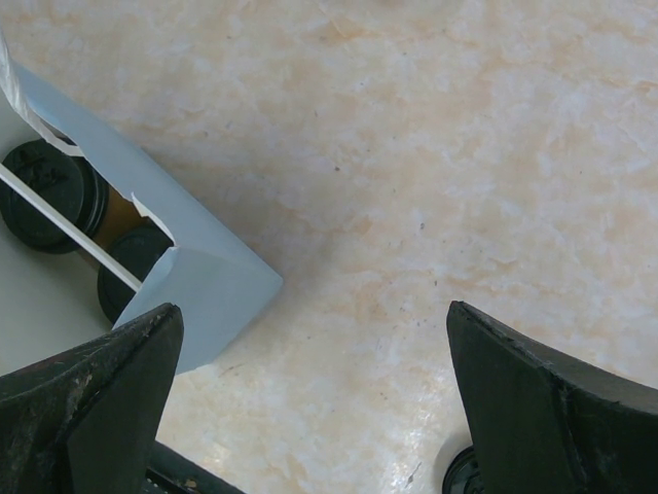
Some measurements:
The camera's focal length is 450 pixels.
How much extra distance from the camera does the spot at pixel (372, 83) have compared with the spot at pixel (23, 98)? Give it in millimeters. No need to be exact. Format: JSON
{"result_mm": 318}

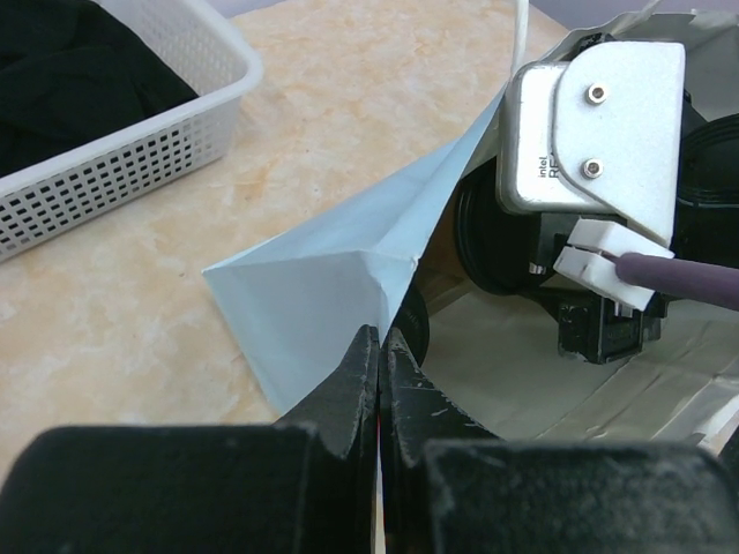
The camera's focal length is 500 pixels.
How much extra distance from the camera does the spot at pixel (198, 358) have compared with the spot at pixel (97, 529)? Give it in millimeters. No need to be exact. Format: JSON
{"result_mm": 360}

